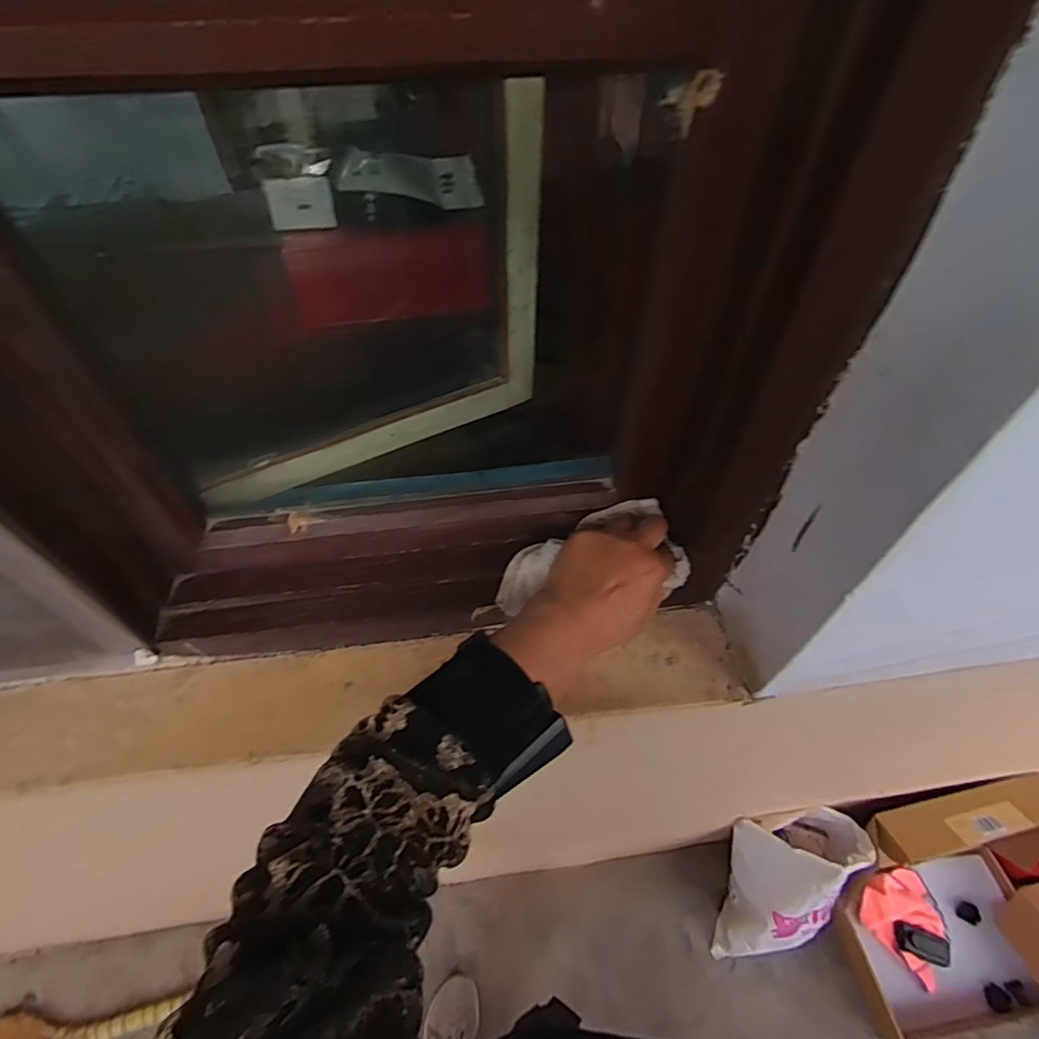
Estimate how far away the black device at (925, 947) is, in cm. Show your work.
Edges: (893, 932), (950, 955)
True size ≈ 12.3 cm
Apparent size = √((950 - 893)² + (955 - 932)²) = 61 px
Focal length ≈ 550 px
Depth = focal length · true size / apparent size = 550 · 12.3 / 61 = 110.9 cm
